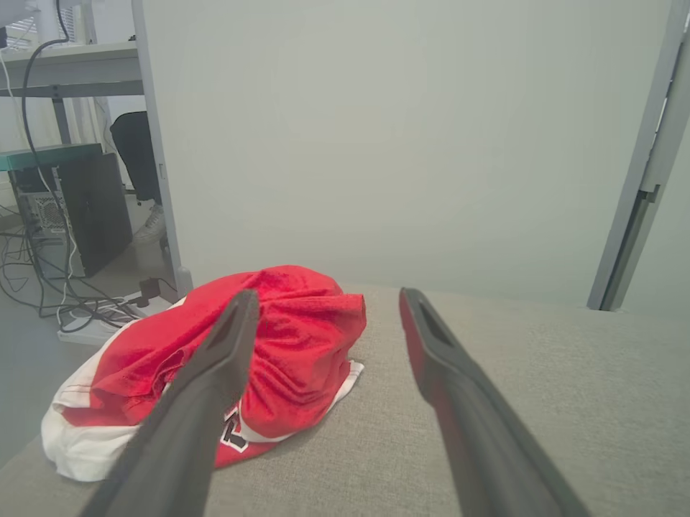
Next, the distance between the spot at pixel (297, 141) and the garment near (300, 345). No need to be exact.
56 centimetres.
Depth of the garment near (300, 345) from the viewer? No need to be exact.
26 centimetres.
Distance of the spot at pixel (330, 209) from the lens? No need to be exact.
77 centimetres.
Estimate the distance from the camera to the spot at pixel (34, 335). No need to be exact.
98 centimetres.
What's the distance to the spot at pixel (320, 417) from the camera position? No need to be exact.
26 centimetres.
